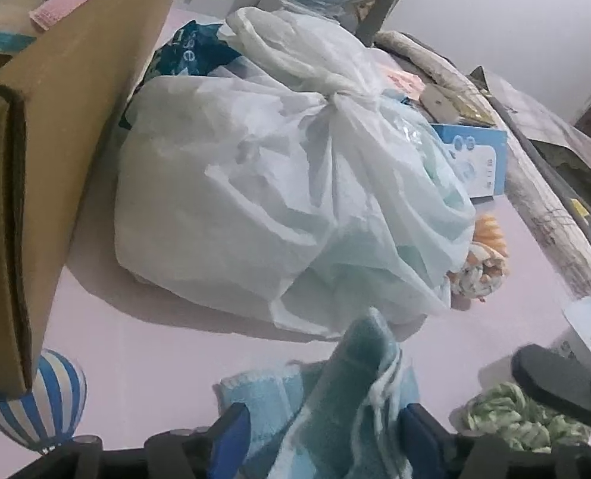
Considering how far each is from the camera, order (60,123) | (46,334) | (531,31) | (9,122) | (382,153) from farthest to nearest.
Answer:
(531,31)
(382,153)
(46,334)
(60,123)
(9,122)

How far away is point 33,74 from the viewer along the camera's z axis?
74 millimetres

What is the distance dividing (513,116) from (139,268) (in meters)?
0.687

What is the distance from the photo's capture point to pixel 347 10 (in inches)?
63.80

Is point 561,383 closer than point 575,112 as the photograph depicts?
Yes

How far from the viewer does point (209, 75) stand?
212 mm

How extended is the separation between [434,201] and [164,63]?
16.2cm

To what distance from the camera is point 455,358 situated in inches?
10.17

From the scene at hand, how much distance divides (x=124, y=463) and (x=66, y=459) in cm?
1.3

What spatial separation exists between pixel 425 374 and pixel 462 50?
2167 mm

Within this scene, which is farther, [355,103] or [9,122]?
[355,103]

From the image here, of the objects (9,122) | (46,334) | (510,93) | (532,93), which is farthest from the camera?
(532,93)

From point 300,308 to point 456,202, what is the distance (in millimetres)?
109

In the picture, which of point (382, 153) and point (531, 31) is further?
point (531, 31)

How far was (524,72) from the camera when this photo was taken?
2146mm

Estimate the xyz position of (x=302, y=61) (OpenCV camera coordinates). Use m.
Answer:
(0.002, -0.093, 0.218)

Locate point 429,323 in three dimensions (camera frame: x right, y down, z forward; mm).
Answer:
(85, 53, 270)

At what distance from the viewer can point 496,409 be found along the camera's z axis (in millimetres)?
217

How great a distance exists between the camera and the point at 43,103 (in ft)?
0.270

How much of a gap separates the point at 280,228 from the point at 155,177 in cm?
5.7

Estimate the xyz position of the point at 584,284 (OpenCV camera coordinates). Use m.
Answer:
(0.300, 0.038, 0.393)

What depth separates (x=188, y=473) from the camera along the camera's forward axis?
0.249ft

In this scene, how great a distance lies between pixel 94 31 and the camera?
10.8 centimetres
